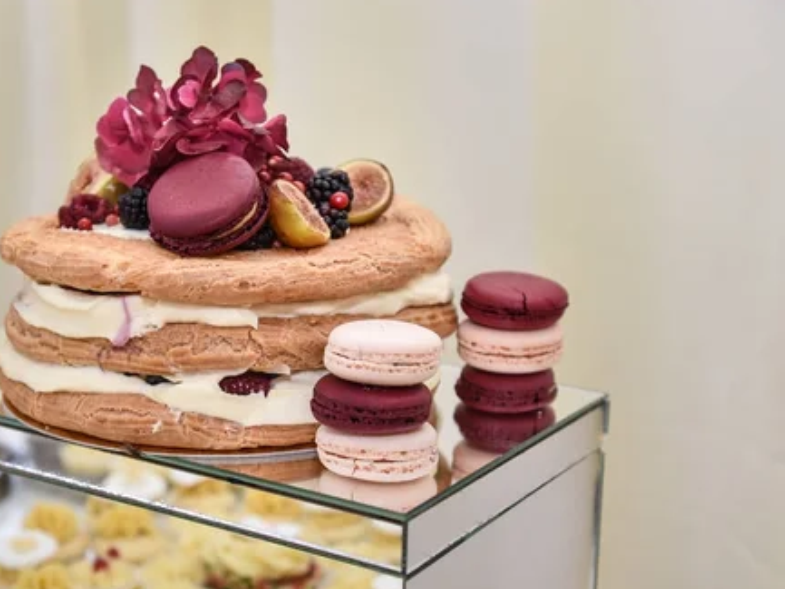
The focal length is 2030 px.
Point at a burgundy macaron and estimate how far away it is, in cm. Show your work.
Location: (370, 406)
Edges: (312, 403), (428, 412)
Apparent size = √((428 - 312)² + (412 - 403)²) = 116 px
Physical size ≈ 4.3 cm
Distance from the camera = focal length · physical size / apparent size = 2030 · 4.3 / 116 = 75.2 cm
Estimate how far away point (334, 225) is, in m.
0.83
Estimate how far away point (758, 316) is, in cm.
87.7
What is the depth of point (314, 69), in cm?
98.9
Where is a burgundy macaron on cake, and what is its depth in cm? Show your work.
Location: (207, 205)
Edges: (151, 222), (263, 191)
Apparent size = √((263 - 151)² + (222 - 191)²) = 116 px
Physical size ≈ 4.6 cm
Distance from the camera = focal length · physical size / apparent size = 2030 · 4.6 / 116 = 80.5 cm
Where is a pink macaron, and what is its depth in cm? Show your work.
Location: (379, 453)
Edges: (318, 452), (436, 455)
Apparent size = √((436 - 318)² + (455 - 452)²) = 118 px
Physical size ≈ 4.4 cm
Distance from the camera = focal length · physical size / apparent size = 2030 · 4.4 / 118 = 75.7 cm
